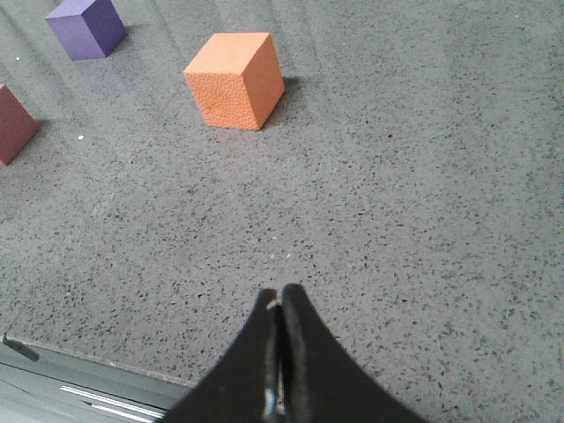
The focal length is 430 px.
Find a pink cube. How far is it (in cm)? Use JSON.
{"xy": [18, 127], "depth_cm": 45.6}
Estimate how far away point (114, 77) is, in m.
0.52
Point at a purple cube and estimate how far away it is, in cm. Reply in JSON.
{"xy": [89, 28], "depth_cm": 54.3}
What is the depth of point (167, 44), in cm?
55.0
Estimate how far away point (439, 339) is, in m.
0.23
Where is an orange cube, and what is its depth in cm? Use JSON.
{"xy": [233, 77], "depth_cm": 35.6}
